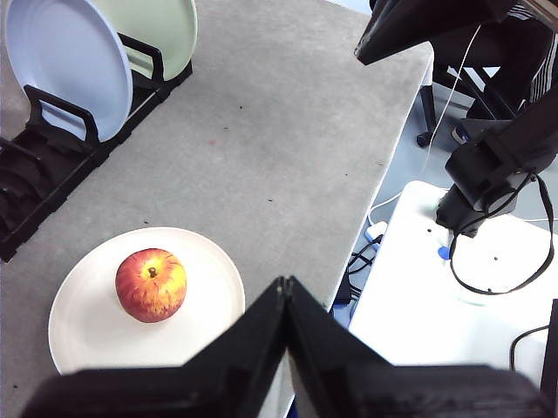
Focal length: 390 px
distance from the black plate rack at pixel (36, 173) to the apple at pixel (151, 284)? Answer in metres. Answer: 0.237 metres
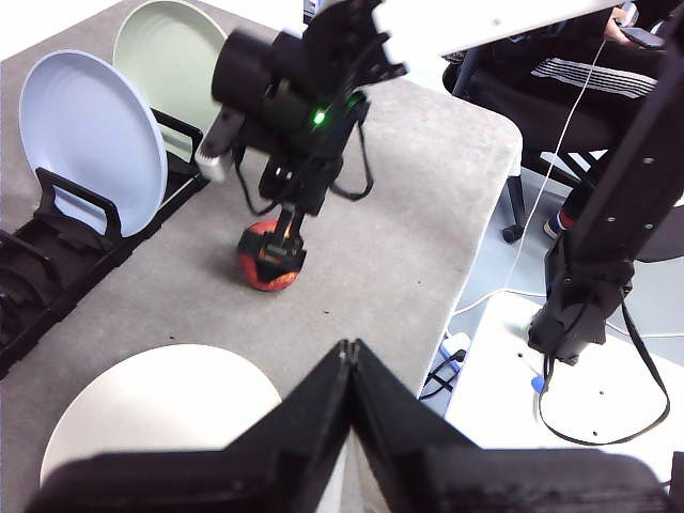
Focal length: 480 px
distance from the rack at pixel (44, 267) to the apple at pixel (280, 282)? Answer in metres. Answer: 0.229 metres
